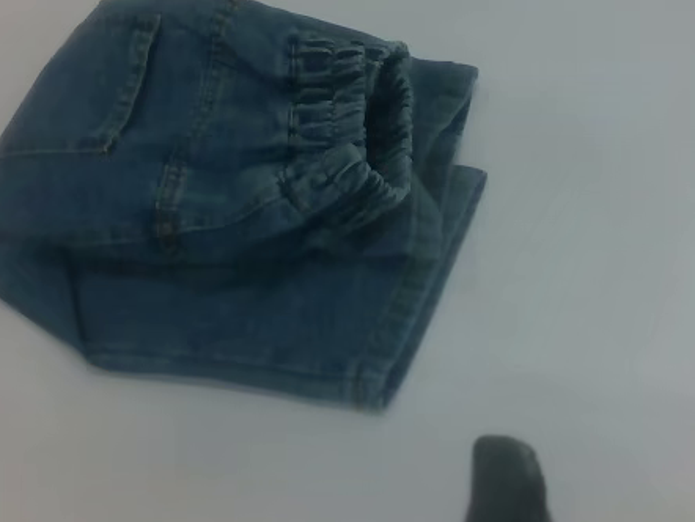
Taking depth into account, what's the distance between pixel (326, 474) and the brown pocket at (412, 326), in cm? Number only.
No brown pocket visible
Guess how far the waistband is from the lens. Answer in cm. Number only.
54.4
Point to the pants.
(200, 222)
